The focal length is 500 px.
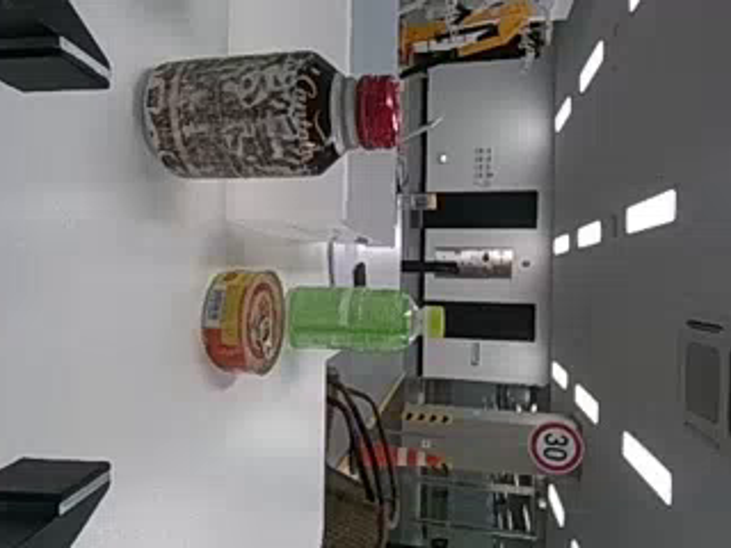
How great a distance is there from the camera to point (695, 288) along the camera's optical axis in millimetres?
3060

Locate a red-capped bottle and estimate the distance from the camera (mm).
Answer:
(243,113), 245 mm

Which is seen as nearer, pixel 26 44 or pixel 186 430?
pixel 26 44

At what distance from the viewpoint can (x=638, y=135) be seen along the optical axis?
397.2cm

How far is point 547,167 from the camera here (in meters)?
6.30

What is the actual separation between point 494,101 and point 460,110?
0.45m

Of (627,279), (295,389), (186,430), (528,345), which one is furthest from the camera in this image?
(528,345)

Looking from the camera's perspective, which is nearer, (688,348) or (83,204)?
(83,204)

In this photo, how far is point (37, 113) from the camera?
19.7 centimetres

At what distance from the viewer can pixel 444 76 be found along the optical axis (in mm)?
6312

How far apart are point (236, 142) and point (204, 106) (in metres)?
0.02

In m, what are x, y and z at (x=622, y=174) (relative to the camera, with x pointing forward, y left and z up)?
(4.291, -2.201, 0.854)

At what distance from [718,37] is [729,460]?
2.39 metres

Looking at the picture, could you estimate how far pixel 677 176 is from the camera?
10.933 ft

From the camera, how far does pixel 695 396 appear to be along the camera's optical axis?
9.901 ft

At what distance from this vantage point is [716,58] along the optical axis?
2.92m

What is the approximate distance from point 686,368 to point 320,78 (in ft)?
11.85

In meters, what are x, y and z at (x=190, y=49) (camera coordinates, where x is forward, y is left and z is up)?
(0.306, 0.110, 0.141)
